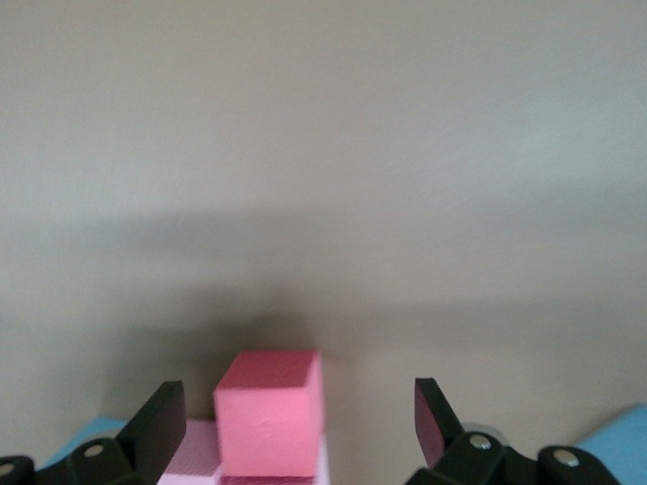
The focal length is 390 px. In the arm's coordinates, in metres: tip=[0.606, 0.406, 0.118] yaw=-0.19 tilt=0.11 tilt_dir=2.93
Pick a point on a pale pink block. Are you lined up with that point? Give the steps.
Pale pink block: at (194, 465)
Going straight down, the gripper lands at: (327, 308)
Offset right in the image ≈ -0.086 m
Offset up in the image ≈ -0.096 m
Image right, in the arm's axes = (cos(yaw), sin(yaw)) = (cos(-0.19), sin(-0.19)) = (0.982, -0.189)
Image up, in the arm's axes = (-sin(yaw), cos(yaw)) = (0.189, 0.982)
Move = offset right × image right + offset up × image up = -0.086 × (0.982, -0.189) + (-0.096) × (0.189, 0.982) = (-0.103, -0.078) m
New position = tip + move = (0.606, 0.406) + (-0.103, -0.078) = (0.503, 0.328) m
Distance to move = √((-0.103)² + (-0.078)²) = 0.129 m
Lined up (within 0.02 m)? 0.129 ≥ 0.02, so no
